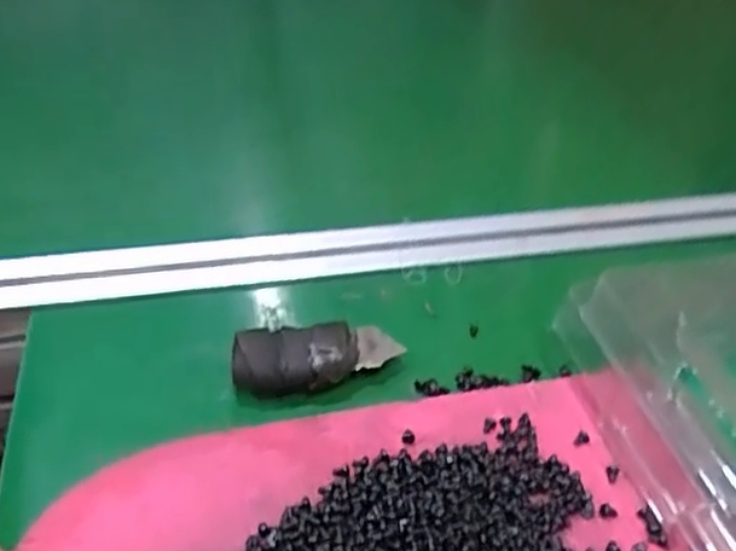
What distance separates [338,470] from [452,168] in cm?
120.5

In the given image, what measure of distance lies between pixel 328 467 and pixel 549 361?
4.79 inches

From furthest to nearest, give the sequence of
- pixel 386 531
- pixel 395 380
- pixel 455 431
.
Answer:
pixel 395 380, pixel 455 431, pixel 386 531

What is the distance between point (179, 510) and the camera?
0.914 ft

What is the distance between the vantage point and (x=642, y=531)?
0.929 feet

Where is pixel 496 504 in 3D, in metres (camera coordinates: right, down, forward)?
(0.045, 0.080, 0.279)

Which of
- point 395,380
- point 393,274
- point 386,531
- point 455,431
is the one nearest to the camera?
point 386,531

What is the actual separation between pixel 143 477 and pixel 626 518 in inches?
6.89

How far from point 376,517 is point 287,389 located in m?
0.08

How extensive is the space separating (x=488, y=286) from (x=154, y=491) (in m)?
0.19

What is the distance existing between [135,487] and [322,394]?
0.09 m

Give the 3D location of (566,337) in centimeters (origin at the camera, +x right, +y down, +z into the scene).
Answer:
(9.0, 2.8, 36.2)

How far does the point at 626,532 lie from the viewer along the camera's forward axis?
282mm

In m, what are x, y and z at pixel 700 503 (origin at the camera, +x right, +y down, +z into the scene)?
(0.113, 0.077, 0.269)

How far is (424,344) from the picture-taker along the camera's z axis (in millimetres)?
368

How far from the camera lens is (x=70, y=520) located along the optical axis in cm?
27.7

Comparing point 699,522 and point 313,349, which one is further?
point 313,349

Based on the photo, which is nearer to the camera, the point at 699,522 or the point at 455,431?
the point at 699,522

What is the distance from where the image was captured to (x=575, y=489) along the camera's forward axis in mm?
292

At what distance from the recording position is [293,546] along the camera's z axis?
0.27 metres

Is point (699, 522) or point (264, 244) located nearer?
point (699, 522)

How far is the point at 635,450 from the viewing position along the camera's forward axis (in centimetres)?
30.8

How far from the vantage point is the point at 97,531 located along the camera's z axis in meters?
0.27
